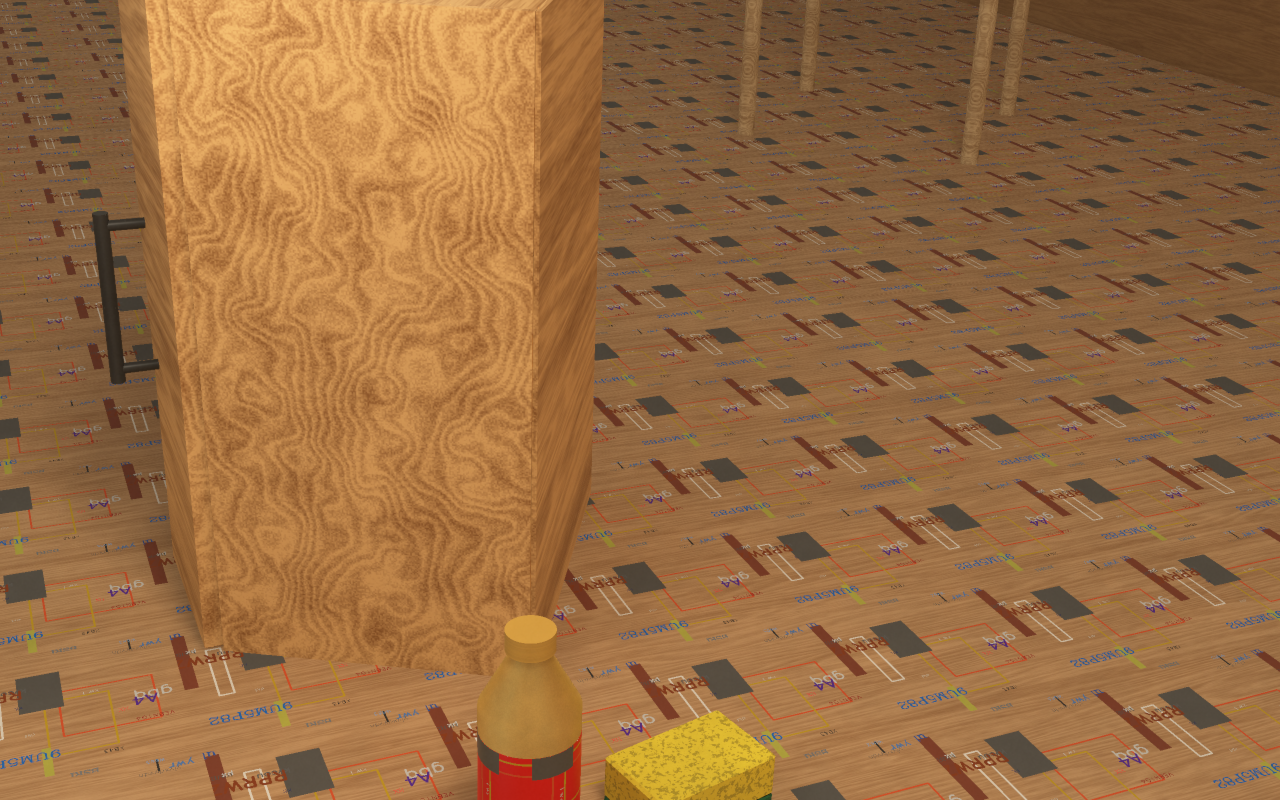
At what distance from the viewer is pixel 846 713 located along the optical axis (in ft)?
3.611

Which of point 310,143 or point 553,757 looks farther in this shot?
point 310,143

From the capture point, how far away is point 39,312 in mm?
1750

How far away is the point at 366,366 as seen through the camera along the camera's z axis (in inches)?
40.82

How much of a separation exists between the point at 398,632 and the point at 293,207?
32.2 cm

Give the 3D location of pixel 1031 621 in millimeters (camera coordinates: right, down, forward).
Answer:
(311, 176, 1223)

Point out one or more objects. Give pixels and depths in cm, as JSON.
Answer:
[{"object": "bottle", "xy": [529, 720], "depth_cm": 87.4}]

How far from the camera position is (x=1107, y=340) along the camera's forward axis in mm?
1793

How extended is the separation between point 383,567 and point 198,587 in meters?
0.143

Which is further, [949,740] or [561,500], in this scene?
[561,500]

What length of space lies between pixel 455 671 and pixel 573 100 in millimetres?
422

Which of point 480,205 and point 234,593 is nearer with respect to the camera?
point 480,205

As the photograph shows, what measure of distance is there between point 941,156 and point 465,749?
1725 millimetres

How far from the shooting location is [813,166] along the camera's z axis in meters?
2.442

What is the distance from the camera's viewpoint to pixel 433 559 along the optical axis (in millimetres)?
1092

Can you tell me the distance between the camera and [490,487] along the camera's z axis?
1064 millimetres

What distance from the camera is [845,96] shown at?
9.529 ft

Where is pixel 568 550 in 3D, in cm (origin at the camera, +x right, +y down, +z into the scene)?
(-5.9, 12.4, 126.7)
